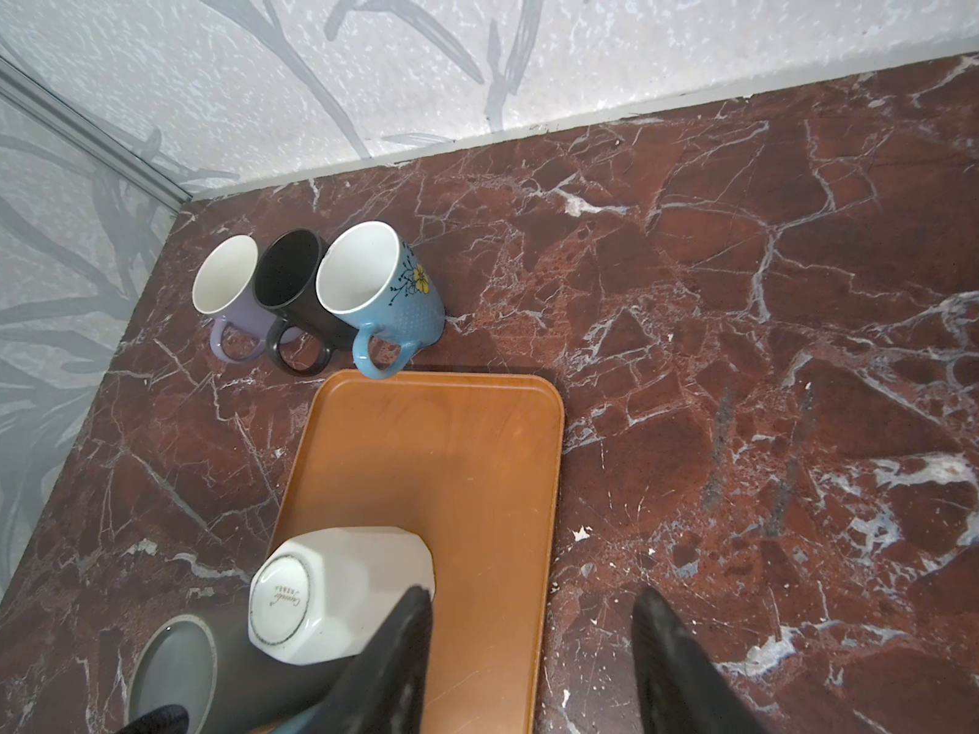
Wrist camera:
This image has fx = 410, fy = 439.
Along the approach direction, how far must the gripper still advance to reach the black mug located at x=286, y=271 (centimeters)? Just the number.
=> 35.6
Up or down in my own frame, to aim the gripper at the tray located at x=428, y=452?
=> down
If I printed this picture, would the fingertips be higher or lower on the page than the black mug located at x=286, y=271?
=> lower
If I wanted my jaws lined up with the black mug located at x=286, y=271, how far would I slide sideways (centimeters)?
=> 23.7 to the left
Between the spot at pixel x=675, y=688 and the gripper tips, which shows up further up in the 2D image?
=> the gripper tips
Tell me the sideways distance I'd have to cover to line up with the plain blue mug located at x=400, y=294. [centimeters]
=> 9.8 to the left
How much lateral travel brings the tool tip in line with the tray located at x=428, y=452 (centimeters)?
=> 8.5 to the left
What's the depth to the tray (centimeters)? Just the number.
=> 37.9
